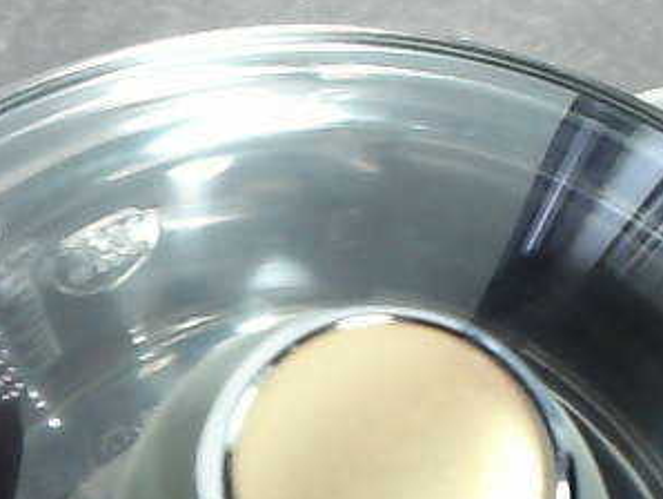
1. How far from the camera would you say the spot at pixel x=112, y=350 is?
The spot at pixel x=112, y=350 sits about 22.6cm away.
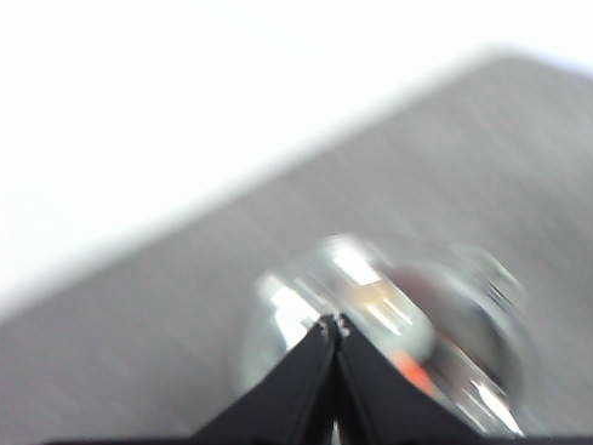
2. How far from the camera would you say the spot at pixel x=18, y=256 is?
The spot at pixel x=18, y=256 sits about 77.2cm away.
